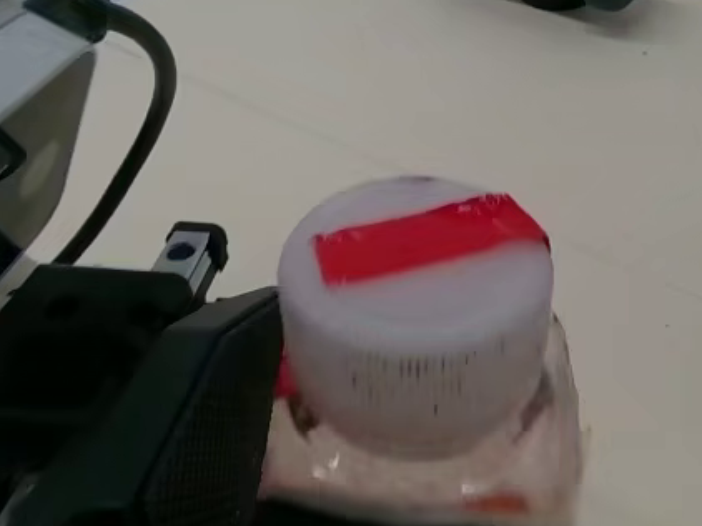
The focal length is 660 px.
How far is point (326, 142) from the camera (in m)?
0.442
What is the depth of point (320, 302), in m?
0.087
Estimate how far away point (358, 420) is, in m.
0.091
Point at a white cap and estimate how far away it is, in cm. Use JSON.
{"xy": [413, 360], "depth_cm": 8.3}
